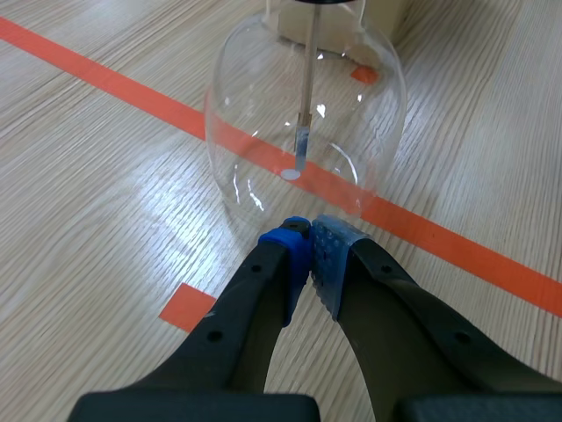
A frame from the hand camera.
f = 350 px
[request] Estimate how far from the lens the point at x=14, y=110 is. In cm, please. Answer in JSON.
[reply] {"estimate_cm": 22.7}
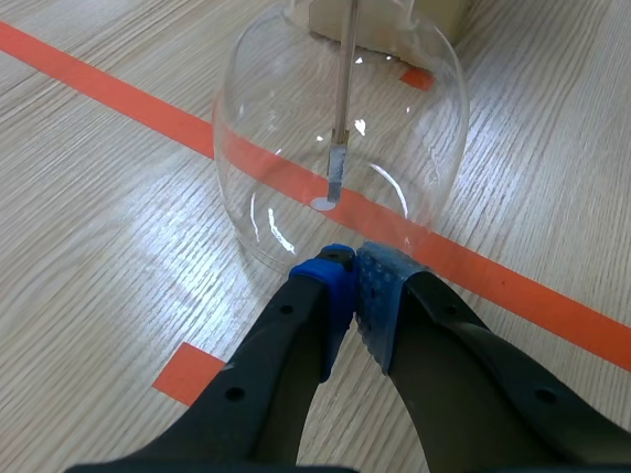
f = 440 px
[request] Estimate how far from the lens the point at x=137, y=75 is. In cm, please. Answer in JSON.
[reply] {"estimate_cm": 25.4}
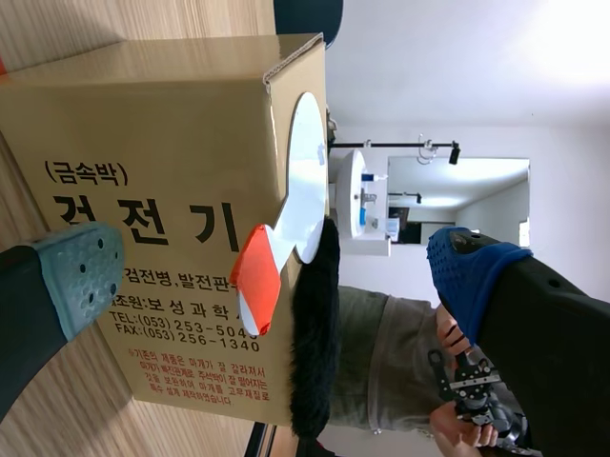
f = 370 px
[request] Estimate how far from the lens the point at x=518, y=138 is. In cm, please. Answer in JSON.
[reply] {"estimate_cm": 227.5}
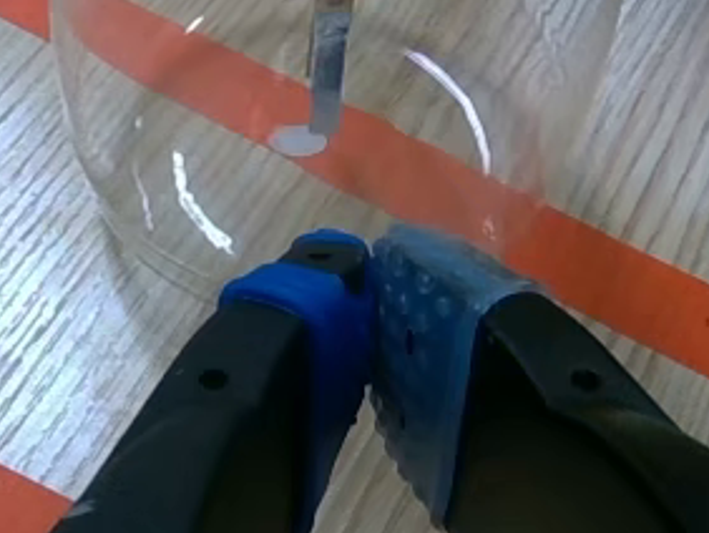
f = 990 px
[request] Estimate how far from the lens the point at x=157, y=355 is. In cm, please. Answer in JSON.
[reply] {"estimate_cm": 18.2}
